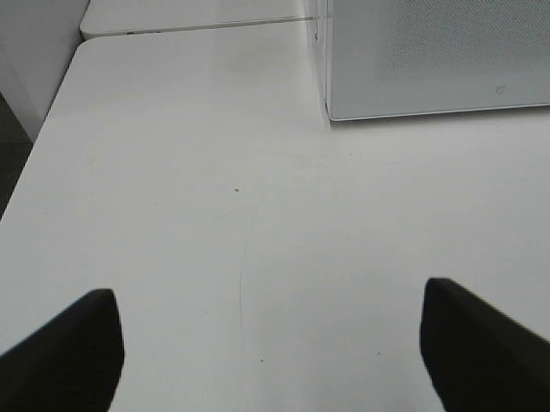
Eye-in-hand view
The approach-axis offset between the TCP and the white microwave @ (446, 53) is 387 millimeters.
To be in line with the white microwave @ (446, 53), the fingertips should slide 177 millimeters right.
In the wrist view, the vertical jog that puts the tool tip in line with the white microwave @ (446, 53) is 49 millimeters up.
